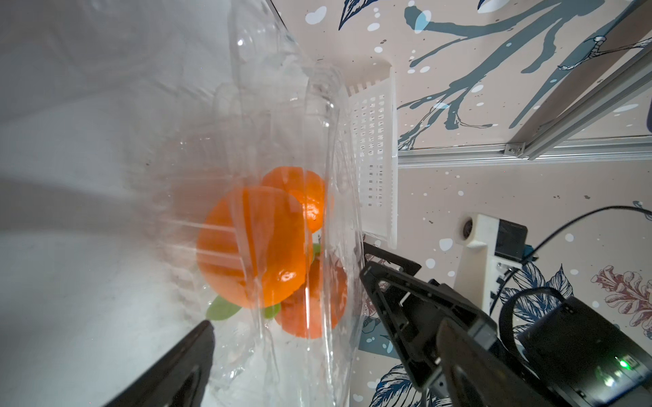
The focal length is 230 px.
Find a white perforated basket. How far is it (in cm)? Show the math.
Position in the image: (372, 99)
Opposite edges: (371, 84), (380, 239)
Span in pixels = √((380 - 371)² + (239 - 84)²) = 155 px
Actual span ≈ 22.9 cm
Distance from the camera = focal length · actual span / span in pixels = 230 · 22.9 / 155 = 34.0 cm
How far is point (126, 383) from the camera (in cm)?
10.6
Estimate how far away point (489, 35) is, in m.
0.300
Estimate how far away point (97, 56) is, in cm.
9.5
